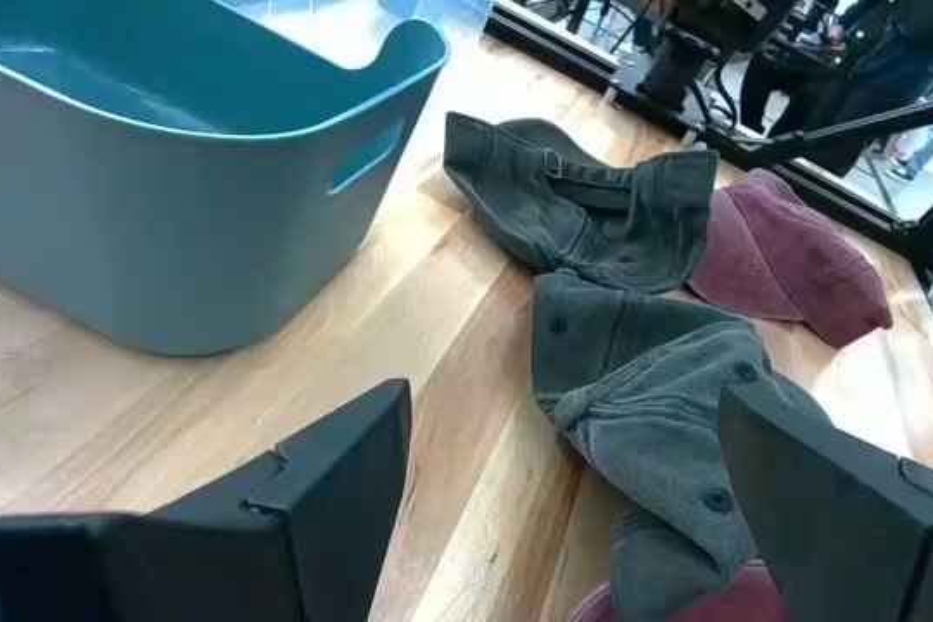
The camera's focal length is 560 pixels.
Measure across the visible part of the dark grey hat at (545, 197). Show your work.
Physical span ≈ 16.7 cm
Edge pixels: (453, 180), (706, 228)
Span in pixels = √((706 − 453)² + (228 − 180)²) = 258 px
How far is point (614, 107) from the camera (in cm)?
66.2
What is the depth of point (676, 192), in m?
0.351
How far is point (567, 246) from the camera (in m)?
0.381
